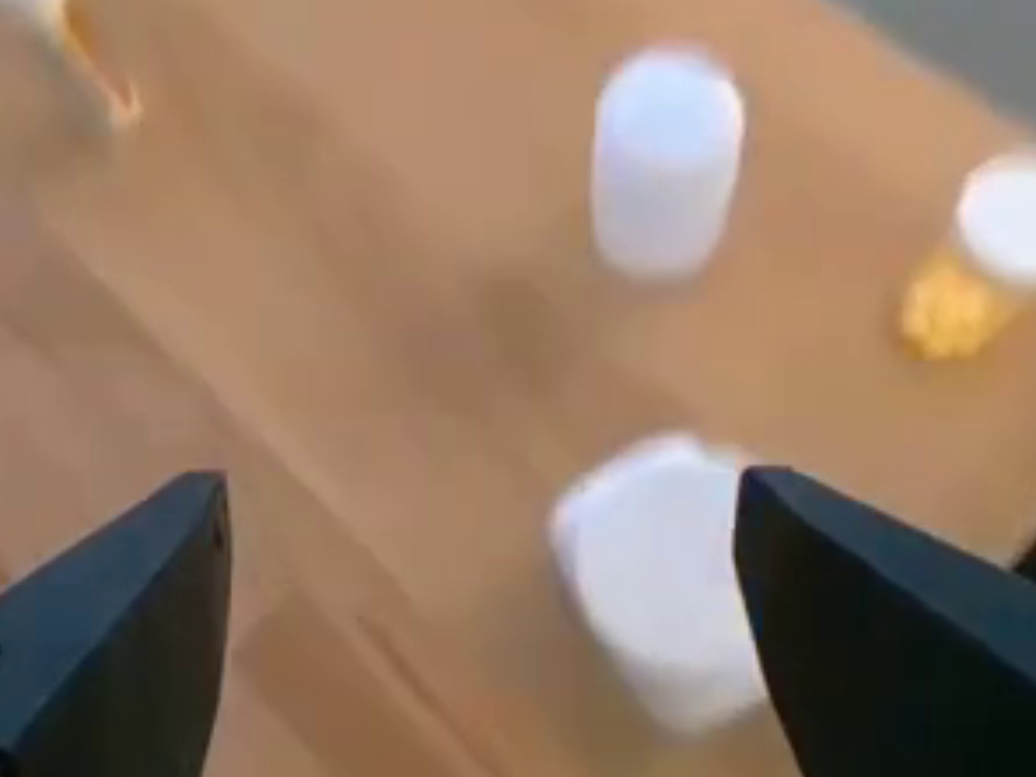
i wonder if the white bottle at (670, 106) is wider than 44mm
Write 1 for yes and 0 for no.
0

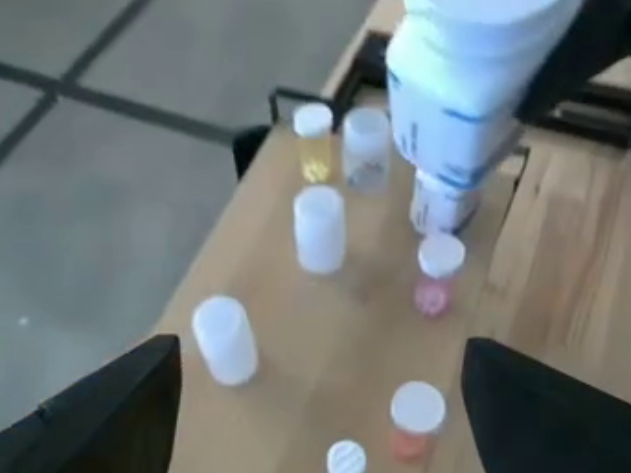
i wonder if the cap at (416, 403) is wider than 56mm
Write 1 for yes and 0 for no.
0

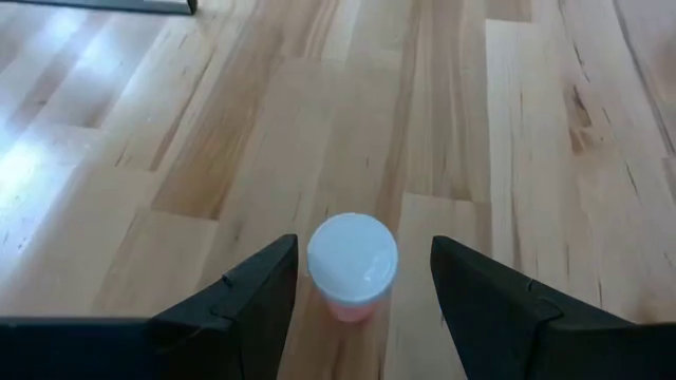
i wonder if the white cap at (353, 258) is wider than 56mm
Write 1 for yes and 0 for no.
0

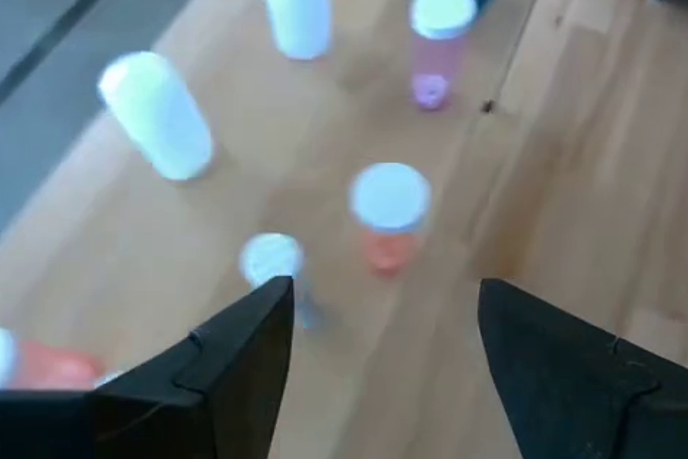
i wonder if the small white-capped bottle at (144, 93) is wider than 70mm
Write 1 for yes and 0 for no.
0

